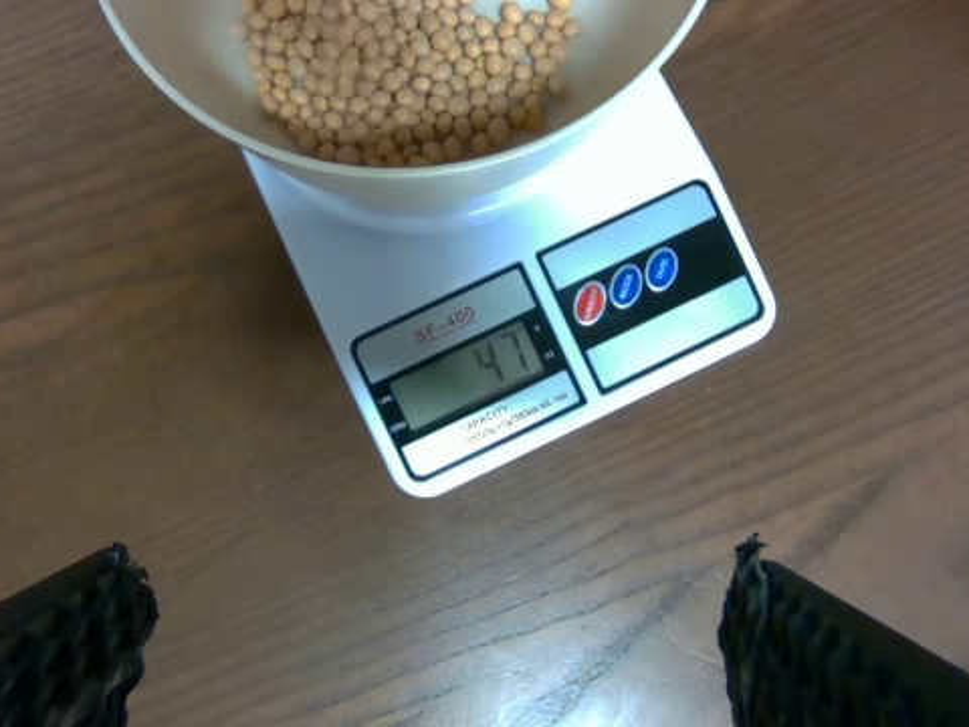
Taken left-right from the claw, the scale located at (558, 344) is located 0.042 m to the right.
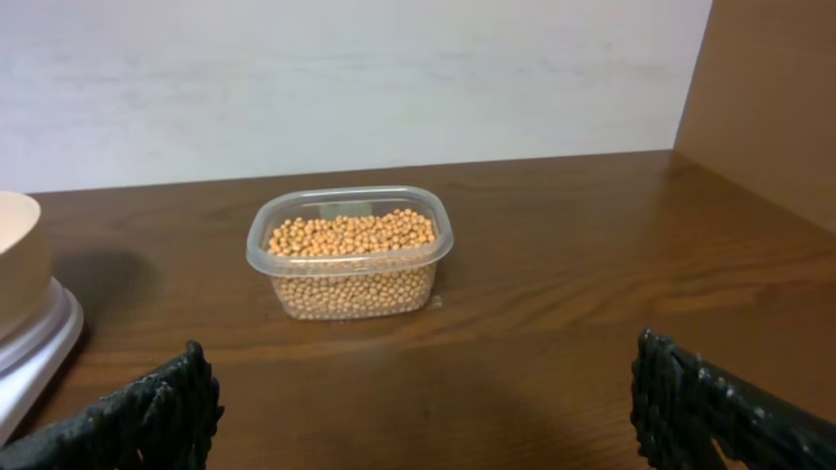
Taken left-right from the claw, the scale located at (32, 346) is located 0.260 m to the left.
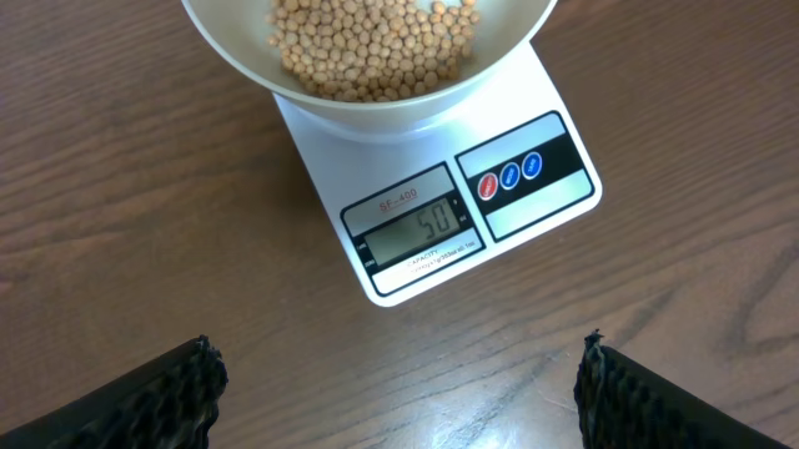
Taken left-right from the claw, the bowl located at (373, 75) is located 0.015 m to the left.
